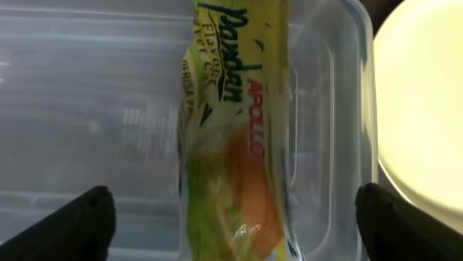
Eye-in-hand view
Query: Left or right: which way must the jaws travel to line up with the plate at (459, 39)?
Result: Right.
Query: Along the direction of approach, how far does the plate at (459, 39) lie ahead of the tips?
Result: About 15.8 cm.
